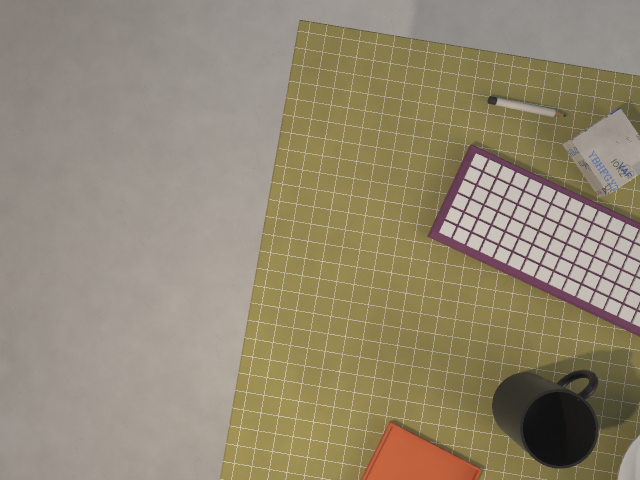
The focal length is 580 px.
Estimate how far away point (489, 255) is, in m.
0.732
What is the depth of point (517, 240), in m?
0.736
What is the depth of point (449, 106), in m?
0.759
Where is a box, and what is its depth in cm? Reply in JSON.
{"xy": [607, 152], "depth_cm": 72.7}
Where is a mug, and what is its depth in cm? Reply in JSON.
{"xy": [549, 418], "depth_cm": 73.5}
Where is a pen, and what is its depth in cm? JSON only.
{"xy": [524, 107], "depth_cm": 74.9}
